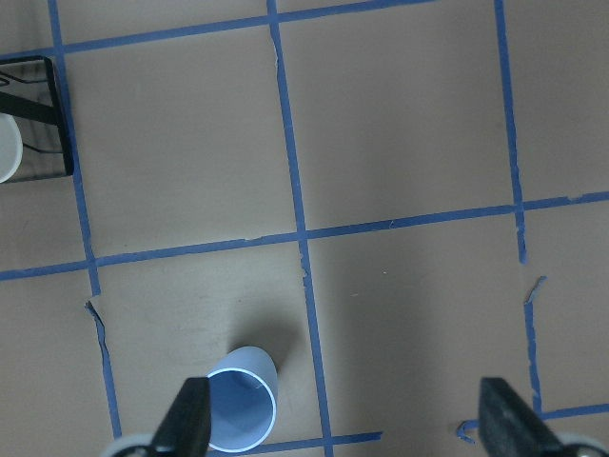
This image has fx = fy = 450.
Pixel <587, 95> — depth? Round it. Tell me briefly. 19 inches from the camera.
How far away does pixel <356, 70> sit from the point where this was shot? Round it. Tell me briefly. 19 inches, roughly.
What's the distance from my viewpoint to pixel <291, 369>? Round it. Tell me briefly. 20 inches, roughly.
